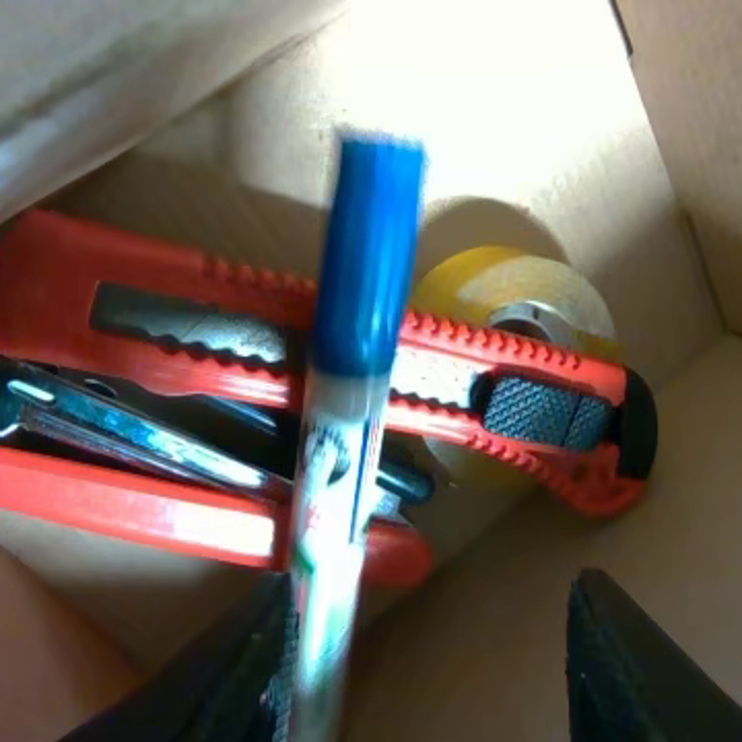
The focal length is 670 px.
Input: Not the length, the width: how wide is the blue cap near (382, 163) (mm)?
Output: roughly 14 mm
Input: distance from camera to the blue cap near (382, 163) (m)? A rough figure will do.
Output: 0.10 m, roughly.
